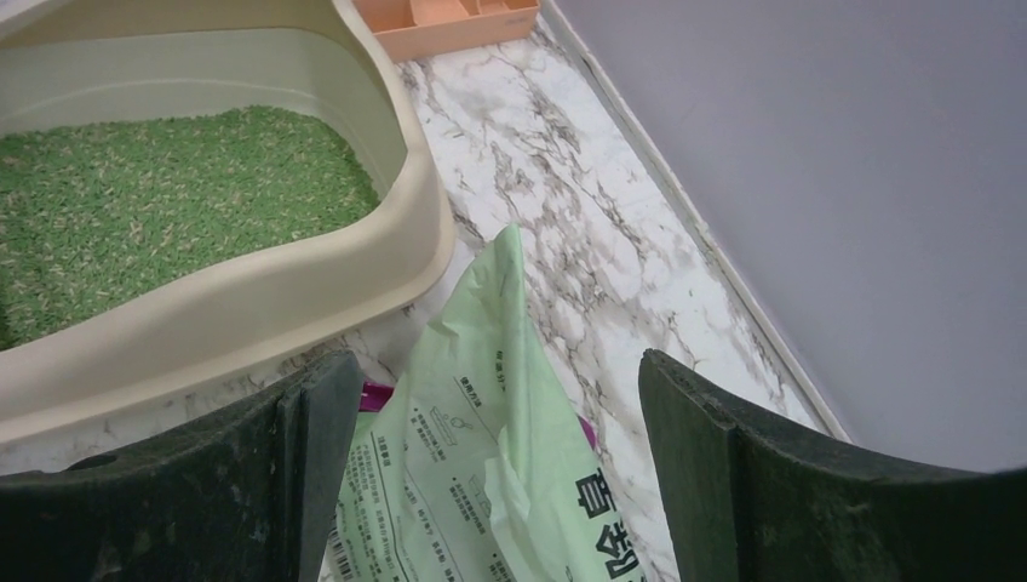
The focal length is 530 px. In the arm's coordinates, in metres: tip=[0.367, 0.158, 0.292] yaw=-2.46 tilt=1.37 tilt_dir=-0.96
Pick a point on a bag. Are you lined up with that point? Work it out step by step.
Bag: pixel (451, 454)
Where the gripper would land if it went straight down: (413, 464)
Offset right in the image: about 0.020 m
Offset up in the image: about 0.006 m
Image right, in the arm's axes = (cos(yaw), sin(yaw)) = (cos(-2.46), sin(-2.46)) = (-0.777, -0.630)
Image up, in the arm's axes = (-sin(yaw), cos(yaw)) = (0.630, -0.777)
Move = offset right * image right + offset up * image up = 0.020 * (-0.777, -0.630) + 0.006 * (0.630, -0.777) = (-0.012, -0.017) m
New position = tip + move = (0.367, 0.158) + (-0.012, -0.017) = (0.355, 0.141) m
Length of the move = sqrt((-0.012)^2 + (-0.017)^2) = 0.021 m
Lined up (within 0.02 m)? 0.021 >= 0.02, so no
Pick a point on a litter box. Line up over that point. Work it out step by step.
Litter box: pixel (104, 60)
Where the gripper would land if it went straight down: (413, 464)
Offset right in the image: about -0.253 m
Offset up in the image: about 0.290 m
Image right, in the arm's axes = (cos(yaw), sin(yaw)) = (cos(-2.46), sin(-2.46)) = (-0.777, -0.630)
Image up, in the arm's axes = (-sin(yaw), cos(yaw)) = (0.630, -0.777)
Move = offset right * image right + offset up * image up = -0.253 * (-0.777, -0.630) + 0.290 * (0.630, -0.777) = (0.379, -0.066) m
New position = tip + move = (0.367, 0.158) + (0.379, -0.066) = (0.746, 0.092) m
Length of the move = sqrt(0.379^2 + (-0.066)^2) = 0.385 m
Already lined up (within 0.02 m)? 0.385 >= 0.02, so no
